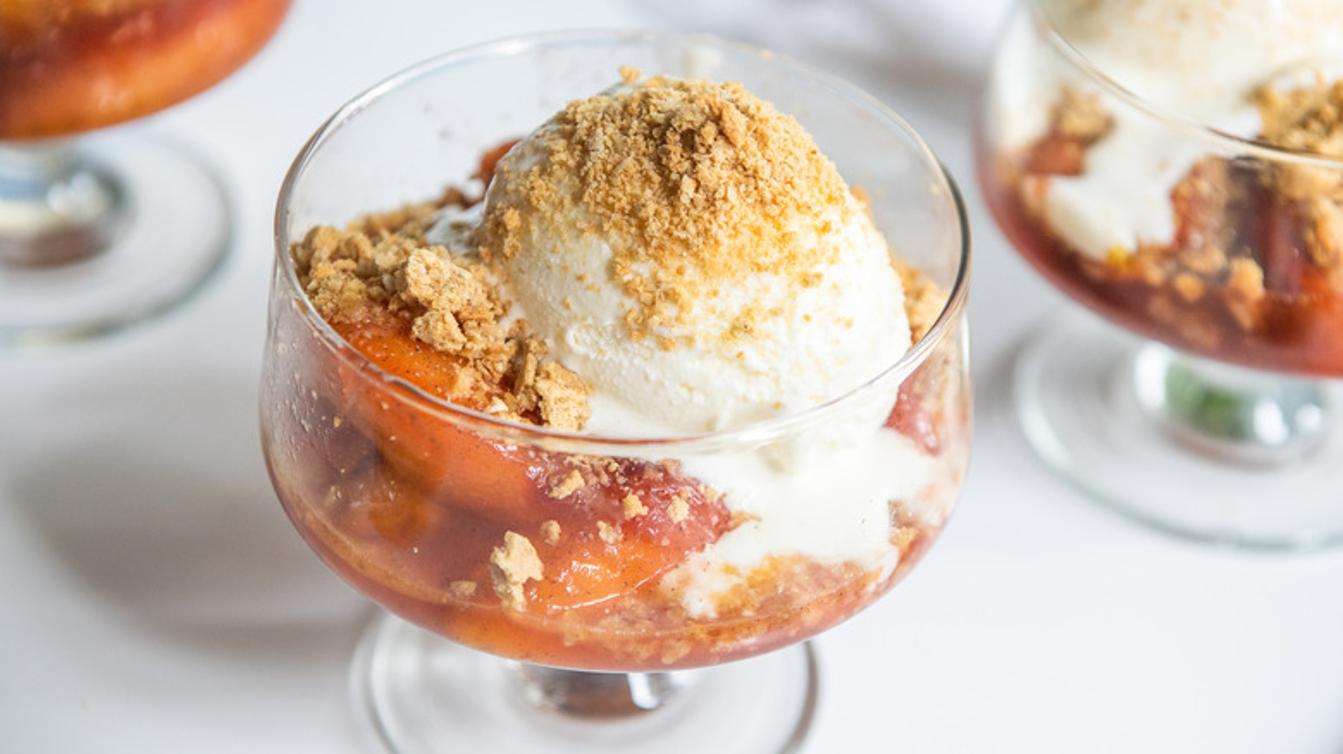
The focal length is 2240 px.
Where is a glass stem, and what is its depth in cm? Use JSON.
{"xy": [1230, 407], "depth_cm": 41.4}
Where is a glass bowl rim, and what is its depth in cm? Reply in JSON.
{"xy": [586, 438], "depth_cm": 26.5}
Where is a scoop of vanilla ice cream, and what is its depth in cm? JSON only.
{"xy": [691, 259], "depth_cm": 29.0}
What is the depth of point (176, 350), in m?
0.397
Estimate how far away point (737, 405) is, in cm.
29.4
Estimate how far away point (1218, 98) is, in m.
0.373
